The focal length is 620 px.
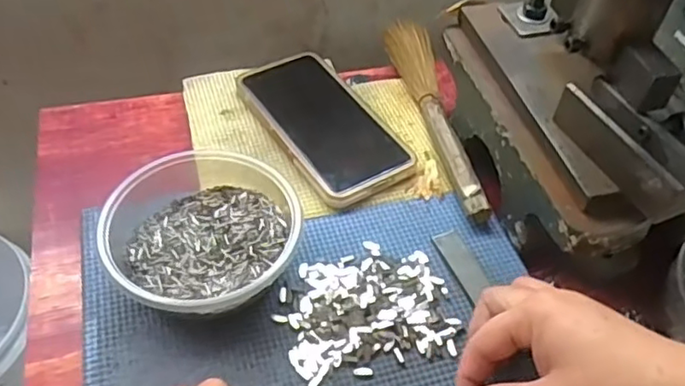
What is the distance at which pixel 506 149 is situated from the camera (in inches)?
15.81

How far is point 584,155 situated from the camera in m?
0.367

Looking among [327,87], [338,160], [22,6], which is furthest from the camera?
[22,6]

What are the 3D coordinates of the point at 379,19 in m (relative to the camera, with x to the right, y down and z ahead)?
(0.041, -0.191, 0.681)

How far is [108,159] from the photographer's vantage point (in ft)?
1.533

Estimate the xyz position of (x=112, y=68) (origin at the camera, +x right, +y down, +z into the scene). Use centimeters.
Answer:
(-25.5, -13.7, 68.6)

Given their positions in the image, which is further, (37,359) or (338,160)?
(338,160)

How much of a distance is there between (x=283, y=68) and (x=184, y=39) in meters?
0.224

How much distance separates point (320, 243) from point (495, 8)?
8.82 inches

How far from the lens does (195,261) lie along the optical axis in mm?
366

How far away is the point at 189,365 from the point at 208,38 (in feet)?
1.433

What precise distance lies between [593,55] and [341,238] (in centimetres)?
19.2

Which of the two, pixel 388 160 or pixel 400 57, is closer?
pixel 388 160

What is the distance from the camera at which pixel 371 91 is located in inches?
20.48

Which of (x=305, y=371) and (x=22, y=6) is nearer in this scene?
(x=305, y=371)

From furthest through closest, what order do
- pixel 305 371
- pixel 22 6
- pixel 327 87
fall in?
pixel 22 6, pixel 327 87, pixel 305 371

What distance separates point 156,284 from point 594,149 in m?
0.267

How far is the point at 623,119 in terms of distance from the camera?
1.166ft

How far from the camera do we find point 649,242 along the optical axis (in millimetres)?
401

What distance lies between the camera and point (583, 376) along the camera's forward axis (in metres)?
0.274

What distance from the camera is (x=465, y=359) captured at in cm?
32.9

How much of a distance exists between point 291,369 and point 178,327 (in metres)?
0.072

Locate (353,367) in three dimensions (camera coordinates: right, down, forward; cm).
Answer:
(0.6, 9.9, 35.2)
